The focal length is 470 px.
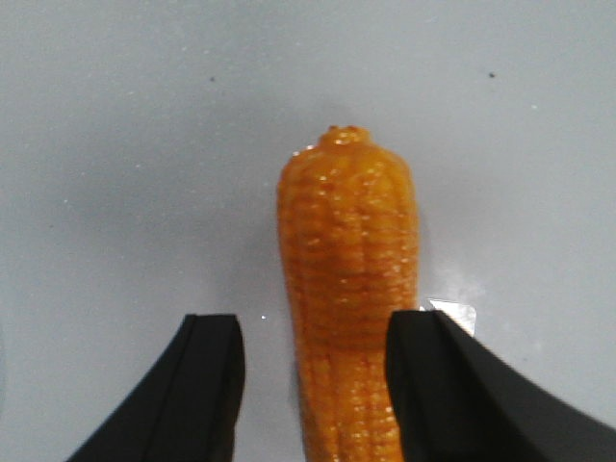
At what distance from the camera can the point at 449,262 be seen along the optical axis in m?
0.170

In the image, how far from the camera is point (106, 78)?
0.170m

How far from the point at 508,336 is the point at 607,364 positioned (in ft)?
0.120

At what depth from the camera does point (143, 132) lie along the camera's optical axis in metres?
0.171

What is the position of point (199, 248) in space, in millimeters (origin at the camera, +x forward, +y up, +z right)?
(174, -11, -39)

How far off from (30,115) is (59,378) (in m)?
0.098

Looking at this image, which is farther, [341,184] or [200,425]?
[341,184]

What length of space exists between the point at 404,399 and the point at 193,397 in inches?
1.67

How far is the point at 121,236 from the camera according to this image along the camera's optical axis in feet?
0.575

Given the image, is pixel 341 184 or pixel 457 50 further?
pixel 457 50

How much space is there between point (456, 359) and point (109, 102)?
14.4cm

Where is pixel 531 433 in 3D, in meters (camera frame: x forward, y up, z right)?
(0.069, -0.031, 0.033)

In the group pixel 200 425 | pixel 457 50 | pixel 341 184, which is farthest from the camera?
pixel 457 50

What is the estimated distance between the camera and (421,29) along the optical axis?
0.534 feet

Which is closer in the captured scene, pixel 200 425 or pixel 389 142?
pixel 200 425

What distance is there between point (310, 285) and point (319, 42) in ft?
0.284

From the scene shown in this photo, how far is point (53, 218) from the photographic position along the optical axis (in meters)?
0.176

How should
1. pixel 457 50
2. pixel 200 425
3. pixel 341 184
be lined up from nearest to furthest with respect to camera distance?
pixel 200 425 → pixel 341 184 → pixel 457 50

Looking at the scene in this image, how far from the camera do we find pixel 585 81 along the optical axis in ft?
0.531

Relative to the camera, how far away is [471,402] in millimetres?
84

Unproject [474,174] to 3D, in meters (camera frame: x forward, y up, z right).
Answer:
(0.166, 0.016, 0.059)

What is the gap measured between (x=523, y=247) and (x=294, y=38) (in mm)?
108

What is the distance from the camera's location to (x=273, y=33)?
0.543 feet
